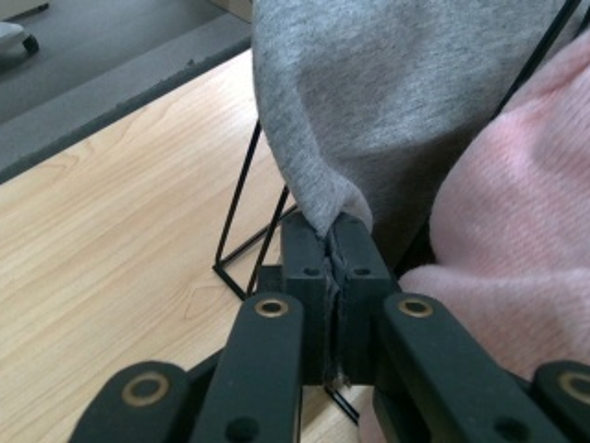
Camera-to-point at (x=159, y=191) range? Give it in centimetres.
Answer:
28.5 centimetres
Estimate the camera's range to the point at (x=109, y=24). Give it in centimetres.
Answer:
154.3 centimetres
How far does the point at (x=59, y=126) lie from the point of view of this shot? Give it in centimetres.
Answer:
120.4 centimetres
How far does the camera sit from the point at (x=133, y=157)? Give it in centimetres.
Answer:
30.6 centimetres
